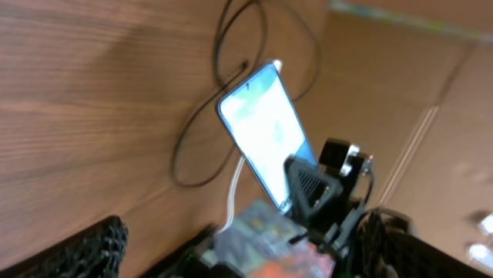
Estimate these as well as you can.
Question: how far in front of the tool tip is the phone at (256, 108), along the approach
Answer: 15.9 centimeters

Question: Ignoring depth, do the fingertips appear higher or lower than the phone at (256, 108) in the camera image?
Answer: lower

